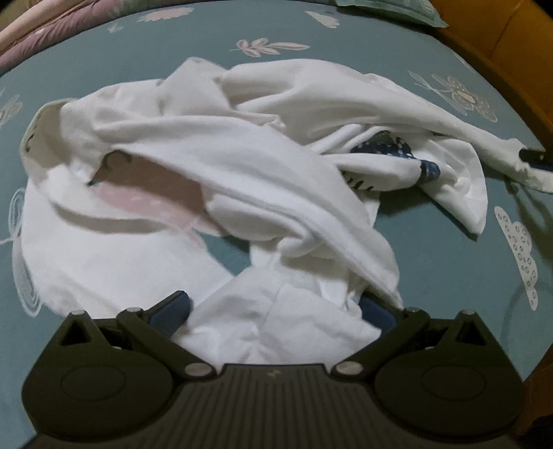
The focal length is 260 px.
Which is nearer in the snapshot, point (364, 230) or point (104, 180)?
point (364, 230)

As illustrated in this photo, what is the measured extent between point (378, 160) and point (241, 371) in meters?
0.15

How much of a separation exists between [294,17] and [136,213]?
21.88 inches

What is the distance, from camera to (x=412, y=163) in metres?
0.16

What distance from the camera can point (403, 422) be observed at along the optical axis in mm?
36

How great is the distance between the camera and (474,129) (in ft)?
0.65

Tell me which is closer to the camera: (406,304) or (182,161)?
(182,161)

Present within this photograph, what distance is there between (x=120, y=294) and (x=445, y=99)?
510 millimetres

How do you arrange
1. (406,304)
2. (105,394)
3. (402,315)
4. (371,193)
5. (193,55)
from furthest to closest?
(193,55), (371,193), (406,304), (402,315), (105,394)

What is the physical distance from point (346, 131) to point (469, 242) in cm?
15.8

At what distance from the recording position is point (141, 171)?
19.0cm

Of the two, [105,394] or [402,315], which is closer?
[105,394]

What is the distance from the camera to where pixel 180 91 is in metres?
0.14

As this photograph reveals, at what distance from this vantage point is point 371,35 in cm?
42.8

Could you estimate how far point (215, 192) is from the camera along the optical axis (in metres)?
0.14

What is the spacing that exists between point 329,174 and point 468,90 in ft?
1.82

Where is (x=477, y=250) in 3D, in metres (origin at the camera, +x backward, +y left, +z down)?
(-0.187, -0.196, 0.018)

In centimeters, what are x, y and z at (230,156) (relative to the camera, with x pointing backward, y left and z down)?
(-13.0, 2.2, -4.0)

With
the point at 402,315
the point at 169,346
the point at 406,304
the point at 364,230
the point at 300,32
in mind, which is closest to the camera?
the point at 169,346

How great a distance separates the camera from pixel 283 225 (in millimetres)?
130

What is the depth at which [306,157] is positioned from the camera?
0.13 m

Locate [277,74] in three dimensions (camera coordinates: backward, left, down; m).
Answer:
(-0.156, -0.003, -0.111)

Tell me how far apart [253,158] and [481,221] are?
0.21 metres
